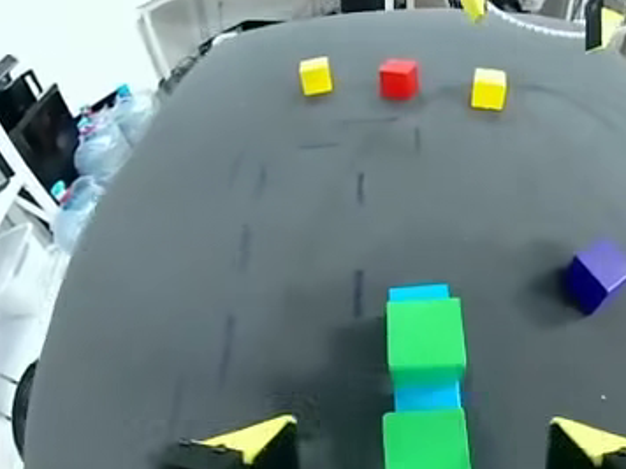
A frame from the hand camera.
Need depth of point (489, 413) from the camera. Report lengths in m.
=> 0.156 meters
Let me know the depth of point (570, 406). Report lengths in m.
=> 0.143 meters
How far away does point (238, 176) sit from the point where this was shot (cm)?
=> 32.5 centimeters
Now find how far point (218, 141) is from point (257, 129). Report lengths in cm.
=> 4.3 centimeters
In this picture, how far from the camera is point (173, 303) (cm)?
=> 25.6 centimeters
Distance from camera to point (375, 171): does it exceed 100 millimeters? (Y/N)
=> Y
